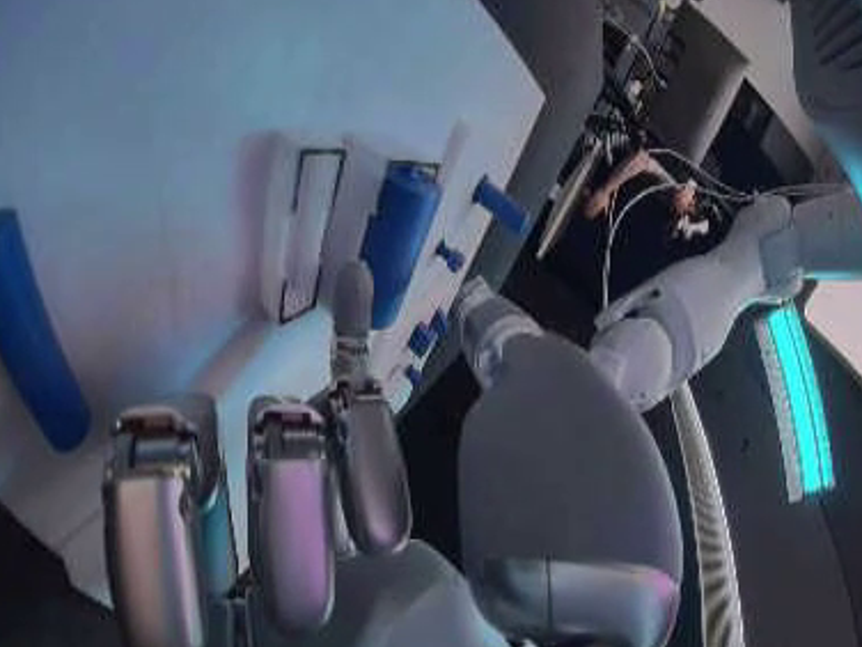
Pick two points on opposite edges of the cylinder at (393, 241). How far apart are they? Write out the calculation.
True span ≈ 2.4 cm
Opposite edges: (364, 232), (421, 251)
Apparent span = sqrt((421 - 364)^2 + (251 - 232)^2) = 60 px
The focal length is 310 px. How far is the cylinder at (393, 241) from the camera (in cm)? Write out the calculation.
Distance from the camera = focal length * true span / apparent span = 310 * 2.4 / 60 = 12.4 cm
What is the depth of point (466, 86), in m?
0.135
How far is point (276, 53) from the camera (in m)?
0.063
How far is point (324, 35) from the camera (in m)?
0.069
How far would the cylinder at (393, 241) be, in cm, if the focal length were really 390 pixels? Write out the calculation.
Distance from the camera = focal length * true span / apparent span = 390 * 2.4 / 60 = 15.6 cm
